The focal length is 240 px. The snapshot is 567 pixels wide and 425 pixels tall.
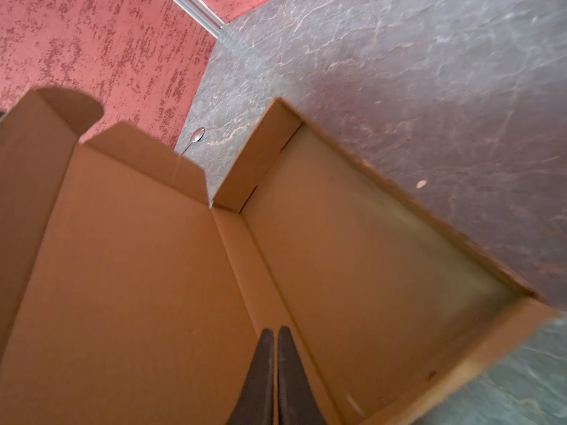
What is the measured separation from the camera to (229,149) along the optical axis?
446 mm

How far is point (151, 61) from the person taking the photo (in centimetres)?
63.1

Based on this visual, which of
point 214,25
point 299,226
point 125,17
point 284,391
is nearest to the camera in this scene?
point 284,391

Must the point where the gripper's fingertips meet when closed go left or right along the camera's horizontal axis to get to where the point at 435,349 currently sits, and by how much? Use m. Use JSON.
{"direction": "right", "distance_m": 0.110}

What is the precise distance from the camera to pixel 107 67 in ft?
1.894

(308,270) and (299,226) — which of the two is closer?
(308,270)

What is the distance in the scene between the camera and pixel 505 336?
5.64 inches

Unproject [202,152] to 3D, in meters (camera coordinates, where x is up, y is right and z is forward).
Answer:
(0.130, -0.187, 0.535)

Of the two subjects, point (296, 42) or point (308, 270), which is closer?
point (308, 270)

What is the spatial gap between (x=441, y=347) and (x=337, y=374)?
85 mm

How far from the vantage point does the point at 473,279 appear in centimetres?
16.8

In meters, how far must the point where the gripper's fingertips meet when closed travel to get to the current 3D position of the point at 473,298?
0.148

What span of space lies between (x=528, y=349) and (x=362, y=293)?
0.325 feet

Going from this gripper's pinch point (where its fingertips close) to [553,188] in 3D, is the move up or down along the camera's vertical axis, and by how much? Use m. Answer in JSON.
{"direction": "up", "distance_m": 0.062}

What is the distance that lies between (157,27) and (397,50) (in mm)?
666

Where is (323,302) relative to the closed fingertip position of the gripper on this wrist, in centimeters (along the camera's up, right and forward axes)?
(-3.4, 4.4, 14.2)

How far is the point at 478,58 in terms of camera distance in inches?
7.76

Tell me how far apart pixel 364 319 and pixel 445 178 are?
125mm

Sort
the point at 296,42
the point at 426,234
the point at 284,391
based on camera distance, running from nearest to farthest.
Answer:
the point at 284,391
the point at 426,234
the point at 296,42

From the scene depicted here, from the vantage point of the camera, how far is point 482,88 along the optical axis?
7.49 inches

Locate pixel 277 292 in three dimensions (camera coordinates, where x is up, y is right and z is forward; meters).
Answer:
(-0.086, -0.008, 0.278)

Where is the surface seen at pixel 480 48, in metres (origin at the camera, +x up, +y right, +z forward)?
(0.124, 0.158, 0.198)

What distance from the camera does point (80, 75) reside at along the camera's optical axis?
0.551 m

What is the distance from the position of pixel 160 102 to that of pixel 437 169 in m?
0.731

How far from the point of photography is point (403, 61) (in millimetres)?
242

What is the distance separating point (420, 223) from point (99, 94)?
2.487ft

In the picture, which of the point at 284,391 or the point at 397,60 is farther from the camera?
the point at 397,60
